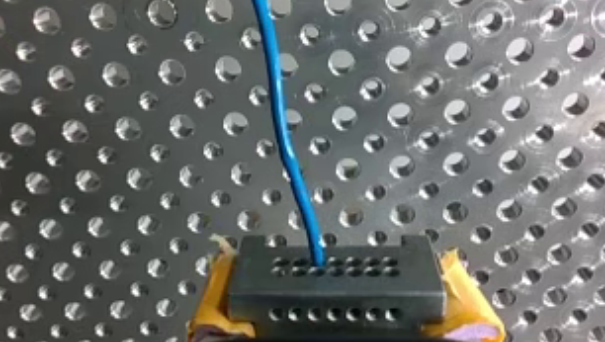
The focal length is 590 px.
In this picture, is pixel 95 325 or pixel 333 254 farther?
pixel 95 325

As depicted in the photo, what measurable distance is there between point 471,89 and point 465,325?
0.116 meters

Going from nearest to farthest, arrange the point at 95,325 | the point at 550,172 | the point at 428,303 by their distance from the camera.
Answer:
the point at 428,303, the point at 550,172, the point at 95,325

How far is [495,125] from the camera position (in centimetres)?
21.1

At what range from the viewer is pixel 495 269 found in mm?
234

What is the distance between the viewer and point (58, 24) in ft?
0.689

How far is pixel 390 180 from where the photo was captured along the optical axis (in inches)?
8.78

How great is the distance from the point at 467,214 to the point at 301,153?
68mm

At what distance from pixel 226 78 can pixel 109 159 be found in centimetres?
5.7

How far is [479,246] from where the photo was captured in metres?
0.231

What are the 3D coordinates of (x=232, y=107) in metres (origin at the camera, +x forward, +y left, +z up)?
(0.217, 0.025, 0.023)

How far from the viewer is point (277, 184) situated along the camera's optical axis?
0.227 metres

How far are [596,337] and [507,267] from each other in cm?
5.3

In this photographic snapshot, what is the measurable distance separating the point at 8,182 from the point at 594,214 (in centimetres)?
22.5

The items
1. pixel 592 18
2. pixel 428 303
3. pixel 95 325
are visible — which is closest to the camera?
pixel 428 303

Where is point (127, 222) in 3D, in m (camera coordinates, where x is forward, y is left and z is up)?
(0.239, 0.069, -0.021)

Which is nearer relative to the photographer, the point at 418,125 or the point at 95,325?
the point at 418,125

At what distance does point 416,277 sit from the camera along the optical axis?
0.367ft

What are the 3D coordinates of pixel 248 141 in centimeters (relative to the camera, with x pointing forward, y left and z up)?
(22.2, 2.0, 1.1)

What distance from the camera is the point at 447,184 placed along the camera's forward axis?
0.729ft

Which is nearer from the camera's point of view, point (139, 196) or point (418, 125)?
point (418, 125)

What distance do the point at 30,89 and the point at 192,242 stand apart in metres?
0.081

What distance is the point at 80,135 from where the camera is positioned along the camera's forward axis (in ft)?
0.741
